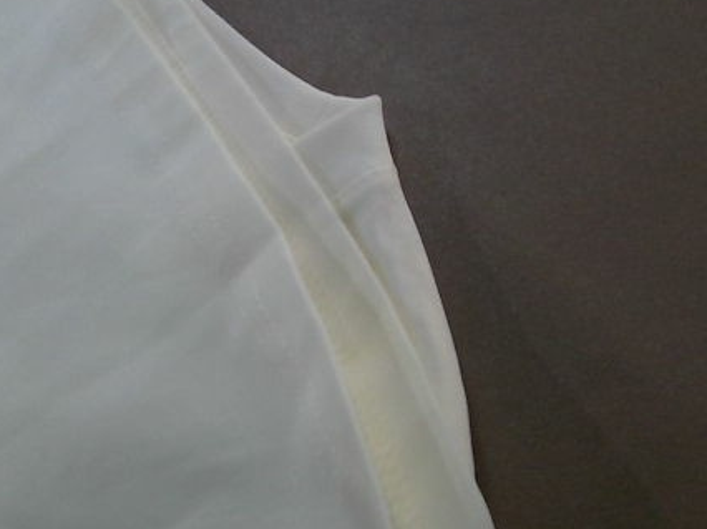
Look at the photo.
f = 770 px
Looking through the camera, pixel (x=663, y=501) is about 16.1cm away.
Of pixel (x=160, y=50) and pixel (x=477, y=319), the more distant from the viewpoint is pixel (x=160, y=50).
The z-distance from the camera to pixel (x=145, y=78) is 22.7cm.
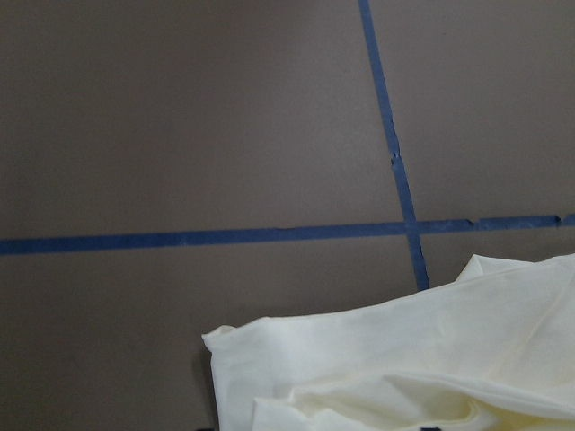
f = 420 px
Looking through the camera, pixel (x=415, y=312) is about 28.5cm away.
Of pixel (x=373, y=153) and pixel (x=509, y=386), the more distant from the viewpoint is pixel (x=373, y=153).
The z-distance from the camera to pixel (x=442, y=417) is 26.4cm.
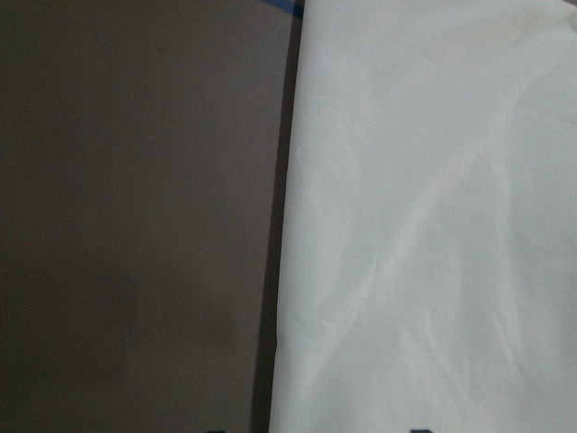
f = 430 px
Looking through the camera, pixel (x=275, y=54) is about 26.5cm away.
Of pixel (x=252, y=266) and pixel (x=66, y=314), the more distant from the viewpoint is pixel (x=252, y=266).
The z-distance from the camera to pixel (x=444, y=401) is 26.3cm.
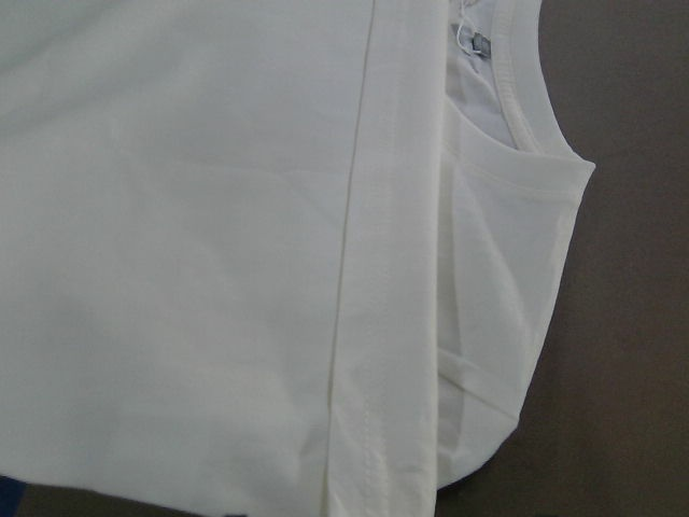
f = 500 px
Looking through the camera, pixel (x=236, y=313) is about 21.2cm away.
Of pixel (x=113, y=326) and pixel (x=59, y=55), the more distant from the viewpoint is pixel (x=59, y=55).
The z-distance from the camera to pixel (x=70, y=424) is 18.8cm.
